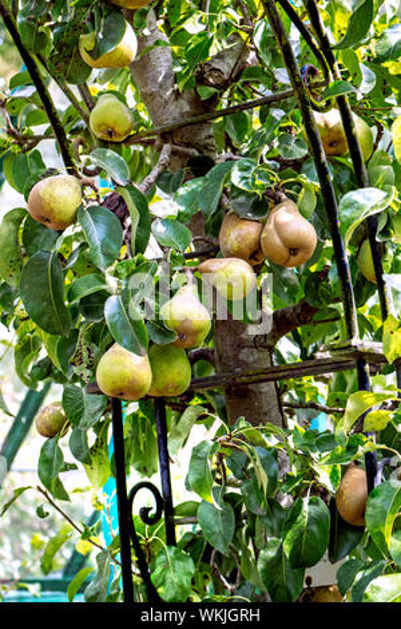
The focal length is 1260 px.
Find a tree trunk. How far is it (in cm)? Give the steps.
Pixel: (203, 141)
Edge pixels: (151, 12), (255, 422)
Apparent span = √((255 - 151)² + (422 - 12)²) = 423 px
Physical span ≈ 58.7 cm
Depth = focal length × physical span / apparent span = 1260 × 58.7 / 423 = 174.9 cm
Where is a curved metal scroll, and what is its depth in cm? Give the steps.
Pixel: (147, 521)
Edge pixels: (145, 481), (149, 601)
Apparent span = √((149 - 145)² + (601 - 481)²) = 120 px
Physical span ≈ 14.7 cm
Depth = focal length × physical span / apparent span = 1260 × 14.7 / 120 = 154.3 cm
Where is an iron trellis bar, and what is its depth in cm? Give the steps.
Pixel: (165, 470)
Edge pixels: (159, 398), (171, 545)
Apparent span = √((171 - 159)² + (545 - 398)²) = 147 px
Physical span ≈ 17.8 cm
Depth = focal length × physical span / apparent span = 1260 × 17.8 / 147 = 152.6 cm
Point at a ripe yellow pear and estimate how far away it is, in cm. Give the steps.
Pixel: (288, 236)
Edge pixels: (282, 196), (292, 266)
Apparent span = √((292 - 282)² + (266 - 196)²) = 71 px
Physical span ≈ 8.1 cm
Depth = focal length × physical span / apparent span = 1260 × 8.1 / 71 = 143.7 cm
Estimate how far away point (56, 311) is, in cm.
144.9
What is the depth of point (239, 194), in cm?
148.9
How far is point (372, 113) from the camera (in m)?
1.623
